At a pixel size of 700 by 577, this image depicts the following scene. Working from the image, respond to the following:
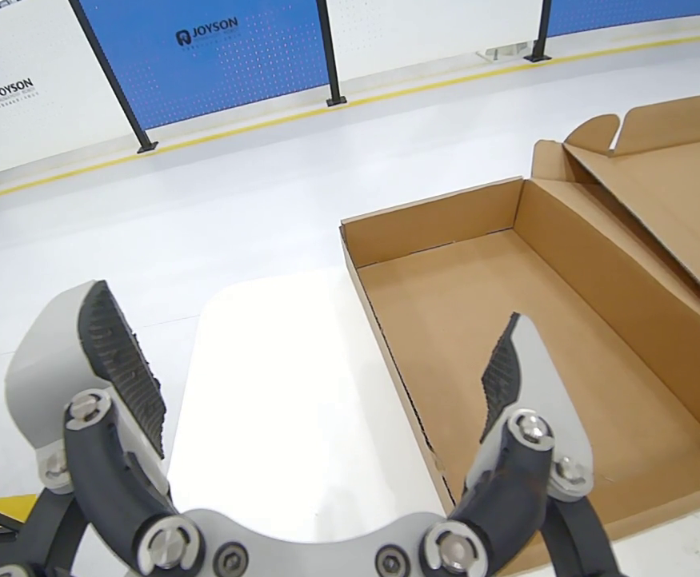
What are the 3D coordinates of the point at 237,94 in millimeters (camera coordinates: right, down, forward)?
(-751, -1304, 2489)

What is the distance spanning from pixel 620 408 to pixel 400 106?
2392 mm

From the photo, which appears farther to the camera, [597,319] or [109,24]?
[109,24]

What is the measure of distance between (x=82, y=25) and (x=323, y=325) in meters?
2.740

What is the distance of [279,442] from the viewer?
309 mm

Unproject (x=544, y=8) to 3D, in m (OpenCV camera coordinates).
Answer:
(1.221, -1.756, 2.454)

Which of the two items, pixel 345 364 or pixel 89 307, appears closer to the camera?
pixel 89 307

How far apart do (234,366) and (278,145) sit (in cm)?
208.4

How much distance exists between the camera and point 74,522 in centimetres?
6.9

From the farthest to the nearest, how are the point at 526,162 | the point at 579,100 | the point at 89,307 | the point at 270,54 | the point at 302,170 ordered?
the point at 270,54 → the point at 579,100 → the point at 302,170 → the point at 526,162 → the point at 89,307

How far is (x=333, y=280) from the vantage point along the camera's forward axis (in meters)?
0.444

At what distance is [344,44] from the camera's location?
2.407m

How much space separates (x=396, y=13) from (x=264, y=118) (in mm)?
1026

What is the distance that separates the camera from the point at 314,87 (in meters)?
2.570

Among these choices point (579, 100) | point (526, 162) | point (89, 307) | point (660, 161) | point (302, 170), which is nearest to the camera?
point (89, 307)

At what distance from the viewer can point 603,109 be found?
2056 millimetres

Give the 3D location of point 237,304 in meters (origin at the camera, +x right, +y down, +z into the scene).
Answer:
(-0.128, 0.018, 0.425)

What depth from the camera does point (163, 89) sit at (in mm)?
2347

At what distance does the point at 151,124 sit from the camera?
2465 millimetres

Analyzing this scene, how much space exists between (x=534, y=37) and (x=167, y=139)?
2.541 meters

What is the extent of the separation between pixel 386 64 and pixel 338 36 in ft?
1.208

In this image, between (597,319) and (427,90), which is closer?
(597,319)

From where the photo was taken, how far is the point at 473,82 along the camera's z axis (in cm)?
248.8
